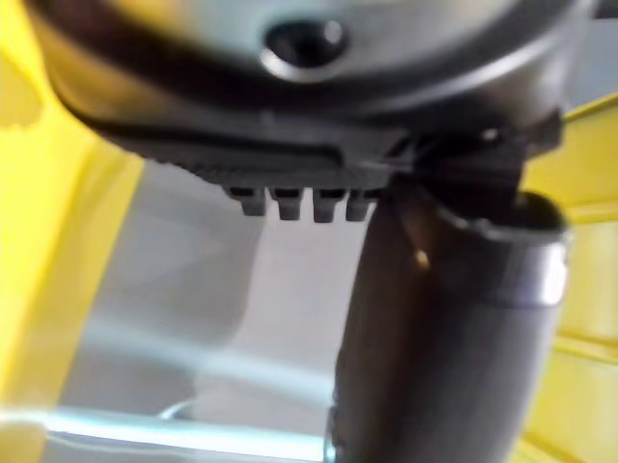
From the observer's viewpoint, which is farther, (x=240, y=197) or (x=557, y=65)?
(x=240, y=197)

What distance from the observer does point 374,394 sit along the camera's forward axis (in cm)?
6.6

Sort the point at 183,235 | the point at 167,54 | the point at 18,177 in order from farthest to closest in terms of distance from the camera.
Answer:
the point at 183,235
the point at 18,177
the point at 167,54

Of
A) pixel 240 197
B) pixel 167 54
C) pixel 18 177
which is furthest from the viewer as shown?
pixel 18 177

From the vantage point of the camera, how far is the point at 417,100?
0.043m

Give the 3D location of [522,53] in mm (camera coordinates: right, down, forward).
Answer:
(29, -28, 41)

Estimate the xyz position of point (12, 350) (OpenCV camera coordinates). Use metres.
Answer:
(-0.305, 0.103, 0.273)

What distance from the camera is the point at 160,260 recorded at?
529 millimetres

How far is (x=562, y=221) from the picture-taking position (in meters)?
0.048

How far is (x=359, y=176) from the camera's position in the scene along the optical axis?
6.1 cm

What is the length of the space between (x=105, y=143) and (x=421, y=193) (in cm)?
43.9

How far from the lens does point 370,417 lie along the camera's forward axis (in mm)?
67

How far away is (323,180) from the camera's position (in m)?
0.066

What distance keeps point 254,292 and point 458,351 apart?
532 millimetres

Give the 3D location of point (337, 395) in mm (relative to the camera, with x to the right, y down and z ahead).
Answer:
(4, 45, 86)

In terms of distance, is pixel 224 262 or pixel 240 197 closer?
pixel 240 197

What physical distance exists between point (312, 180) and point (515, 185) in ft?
0.133

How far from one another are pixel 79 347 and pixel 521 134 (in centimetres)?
60.1

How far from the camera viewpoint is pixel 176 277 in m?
0.537

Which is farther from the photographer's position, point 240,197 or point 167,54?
point 240,197

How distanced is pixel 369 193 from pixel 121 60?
0.075m

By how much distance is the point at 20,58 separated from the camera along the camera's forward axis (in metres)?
0.195
